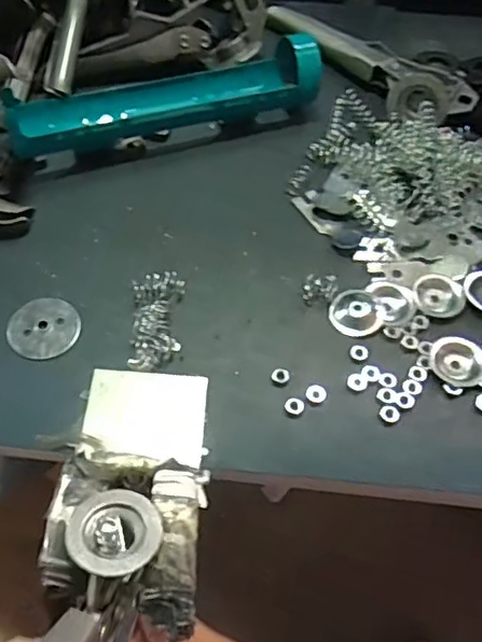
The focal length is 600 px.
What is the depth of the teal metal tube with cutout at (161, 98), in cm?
47.8
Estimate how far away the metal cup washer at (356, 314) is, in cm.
39.7
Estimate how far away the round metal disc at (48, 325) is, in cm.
40.4
